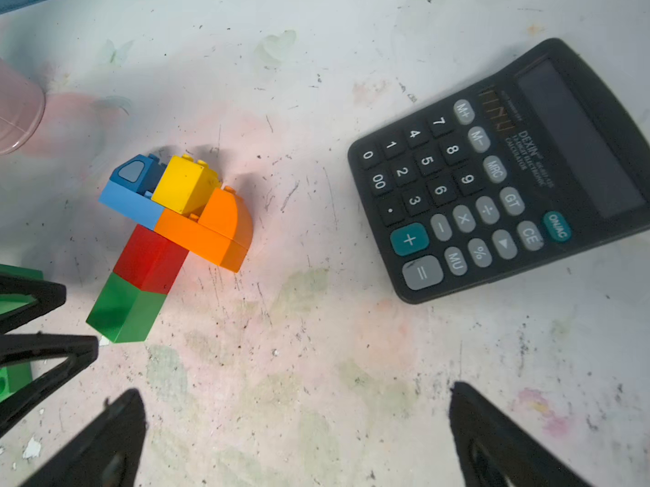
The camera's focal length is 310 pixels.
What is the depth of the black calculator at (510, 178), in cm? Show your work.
Actual size ≈ 12.3 cm
Edge pixels: (473, 83), (544, 264)
Size in pixels = sqrt((544 - 473)^2 + (264 - 83)^2) = 194 px
Depth = focal length * actual size / size in pixels = 310 * 12.3 / 194 = 19.7 cm
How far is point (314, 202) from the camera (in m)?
0.250
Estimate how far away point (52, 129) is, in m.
0.351
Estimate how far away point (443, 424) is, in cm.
18.8
